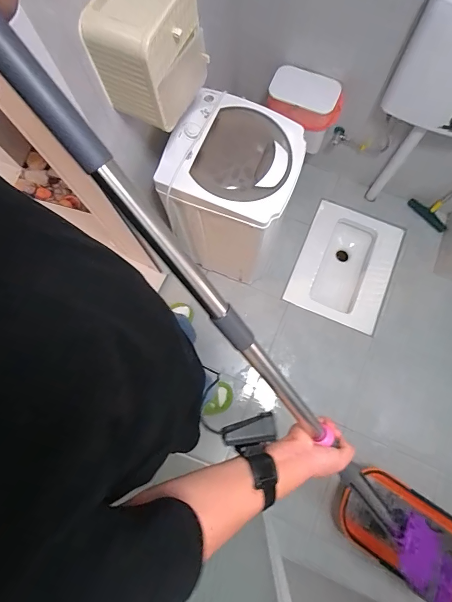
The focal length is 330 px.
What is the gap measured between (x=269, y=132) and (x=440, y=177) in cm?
81.9

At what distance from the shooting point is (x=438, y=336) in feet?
4.540

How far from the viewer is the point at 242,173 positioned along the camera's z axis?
930 millimetres

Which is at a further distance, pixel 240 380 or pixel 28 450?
pixel 240 380

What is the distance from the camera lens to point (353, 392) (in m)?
1.363

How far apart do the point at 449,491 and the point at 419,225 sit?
1.105 m

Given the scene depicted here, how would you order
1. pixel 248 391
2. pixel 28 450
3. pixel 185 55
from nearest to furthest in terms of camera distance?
1. pixel 28 450
2. pixel 185 55
3. pixel 248 391

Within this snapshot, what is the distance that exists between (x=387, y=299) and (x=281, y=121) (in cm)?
93.1

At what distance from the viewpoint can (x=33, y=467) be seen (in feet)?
1.043

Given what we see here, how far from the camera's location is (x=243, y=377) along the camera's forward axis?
139.6cm

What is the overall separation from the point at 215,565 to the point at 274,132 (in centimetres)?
103.6

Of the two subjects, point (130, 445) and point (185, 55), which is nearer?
point (130, 445)

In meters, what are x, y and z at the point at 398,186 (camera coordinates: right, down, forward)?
(0.800, -0.531, 1.463)

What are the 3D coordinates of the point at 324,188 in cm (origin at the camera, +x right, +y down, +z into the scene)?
(48.5, -55.5, 157.5)

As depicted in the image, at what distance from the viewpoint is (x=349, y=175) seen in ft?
4.997

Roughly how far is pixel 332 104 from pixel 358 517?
4.707ft

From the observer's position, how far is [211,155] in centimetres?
95.1

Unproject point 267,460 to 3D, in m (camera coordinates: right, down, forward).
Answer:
(0.056, 0.210, 0.447)

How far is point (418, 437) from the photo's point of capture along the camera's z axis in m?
1.303

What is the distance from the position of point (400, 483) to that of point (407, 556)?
0.507m

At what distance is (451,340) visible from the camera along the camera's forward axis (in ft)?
4.509

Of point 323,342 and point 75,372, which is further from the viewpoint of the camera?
point 323,342

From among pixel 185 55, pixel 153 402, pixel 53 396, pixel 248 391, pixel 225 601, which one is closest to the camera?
pixel 53 396
